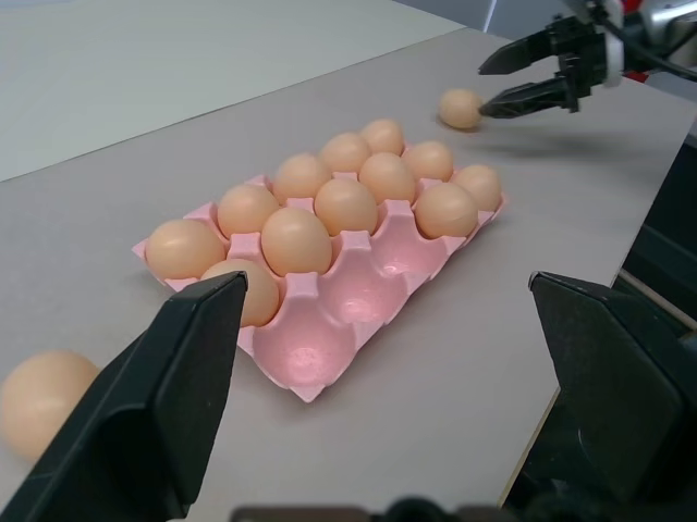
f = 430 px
By what amount is pixel <537, 224> deeper than pixel <227, 280>?
A) 9.9 inches
B) 18.3 inches
A)

Pixel <261, 469> is further than pixel <648, 446> by how much?
A) 4.8 inches
B) 8.3 inches
C) 2.7 inches
D) 14.5 inches
A)

In this picture, how far from the camera is pixel <138, 121>?
A) 32.5 inches
B) 15.1 inches
C) 7.0 inches
D) 70.3 inches
B)

Quick one: depth of pixel <450, 108>?
A) 30.4 inches
B) 54.4 inches
C) 17.0 inches
D) 9.5 inches
C)

Tell me the distance from the camera to pixel <508, 69>.
A) 4.0 inches
B) 16.3 inches
C) 32.8 inches
D) 8.1 inches
B)

